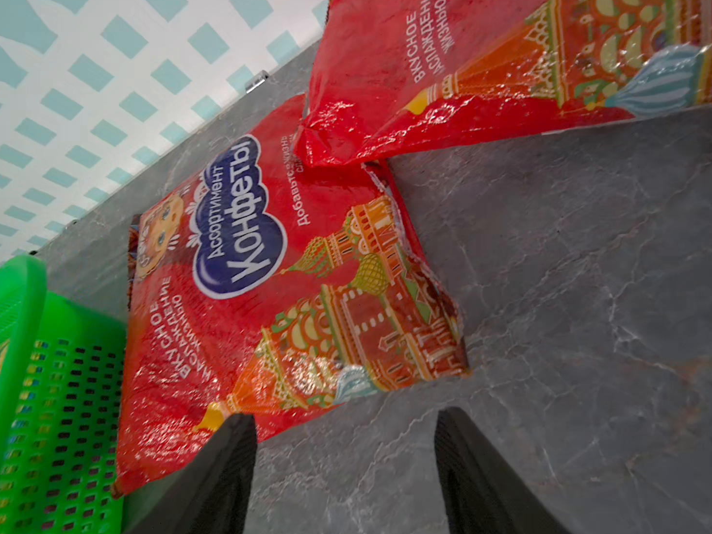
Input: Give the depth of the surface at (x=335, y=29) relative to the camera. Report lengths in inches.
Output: 9.0
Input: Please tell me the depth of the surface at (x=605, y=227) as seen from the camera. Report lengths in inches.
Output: 5.9
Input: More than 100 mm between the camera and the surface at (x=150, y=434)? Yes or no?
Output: yes
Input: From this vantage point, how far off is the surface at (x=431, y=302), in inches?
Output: 5.8
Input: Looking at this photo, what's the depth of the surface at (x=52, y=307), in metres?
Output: 0.224
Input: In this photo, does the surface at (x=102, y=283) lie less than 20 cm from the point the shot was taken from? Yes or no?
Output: no
